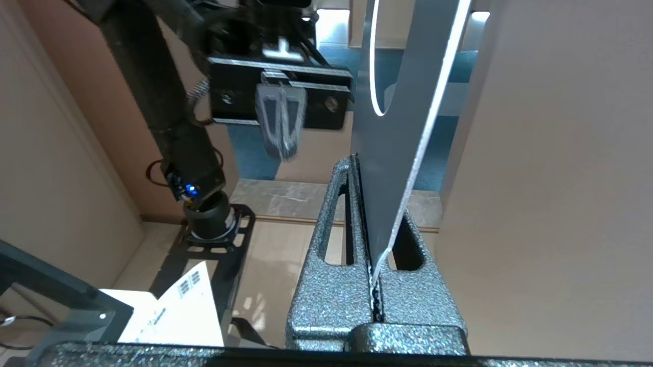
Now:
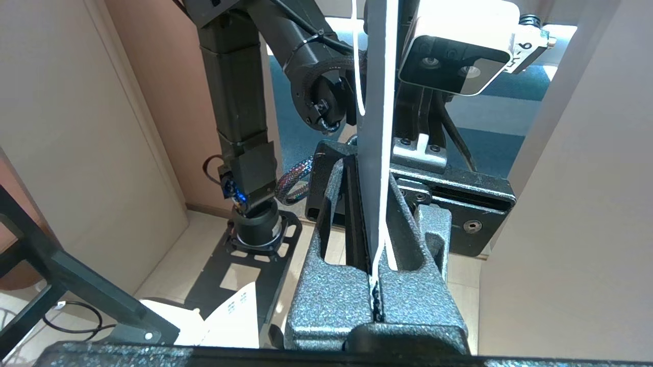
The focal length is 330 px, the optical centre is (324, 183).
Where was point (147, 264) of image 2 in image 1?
[103, 281]
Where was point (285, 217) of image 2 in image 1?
[238, 209]
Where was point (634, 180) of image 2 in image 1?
[531, 139]
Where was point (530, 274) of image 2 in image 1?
[469, 238]
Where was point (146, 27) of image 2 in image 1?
[76, 37]
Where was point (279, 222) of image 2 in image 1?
[231, 214]
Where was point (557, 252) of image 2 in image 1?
[486, 213]
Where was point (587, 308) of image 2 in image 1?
[508, 254]
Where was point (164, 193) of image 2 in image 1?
[114, 206]
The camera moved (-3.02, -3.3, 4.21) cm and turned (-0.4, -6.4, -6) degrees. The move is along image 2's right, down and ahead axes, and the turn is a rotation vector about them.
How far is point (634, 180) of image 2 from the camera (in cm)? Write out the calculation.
Match in image 1: (531, 139)
Lens distortion: too large to triangulate
Estimated depth ~ 45.0 cm
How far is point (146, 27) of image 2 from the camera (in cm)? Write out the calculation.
Match in image 1: (76, 37)
Lens distortion: small
With the camera's turn undone = (76, 37) rotated by (0.4, 6.4, 6) degrees = (144, 23)
Disparity in y = 23 - 27 = -4 px, too small to triangulate
Estimated depth ~ 90.7 cm
